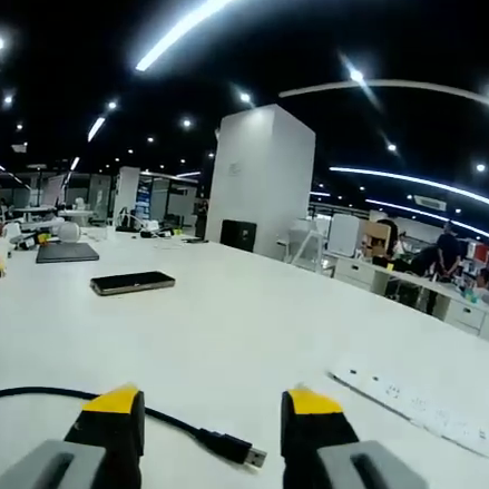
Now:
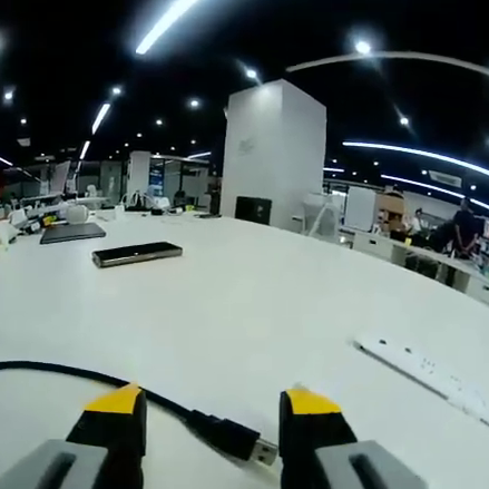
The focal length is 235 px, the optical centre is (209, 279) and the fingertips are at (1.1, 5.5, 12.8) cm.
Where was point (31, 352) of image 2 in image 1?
[40, 377]
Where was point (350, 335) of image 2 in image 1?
[326, 366]
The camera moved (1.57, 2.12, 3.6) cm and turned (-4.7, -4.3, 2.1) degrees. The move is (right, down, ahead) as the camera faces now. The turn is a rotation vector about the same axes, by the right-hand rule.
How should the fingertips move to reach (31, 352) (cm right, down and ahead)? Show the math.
Same point in image 1: (40, 377)
Lens distortion: too large to triangulate
Estimated depth ≈ 15.2 cm
Right of the camera ≈ -15.3 cm
Down from the camera ≈ 6.3 cm
Offset = (right, down, depth) - fingertips = (-15.3, 6.3, 15.2) - (1.1, 5.5, 12.8) = (-16.4, 0.8, 2.4) cm
Between the fingers? no
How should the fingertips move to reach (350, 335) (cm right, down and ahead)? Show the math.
Same point in image 1: (326, 366)
Lens distortion: too large to triangulate
Estimated depth ≈ 21.7 cm
Right of the camera ≈ 15.3 cm
Down from the camera ≈ 6.2 cm
Offset = (right, down, depth) - fingertips = (15.3, 6.2, 21.7) - (1.1, 5.5, 12.8) = (14.2, 0.7, 8.9) cm
Between the fingers? no
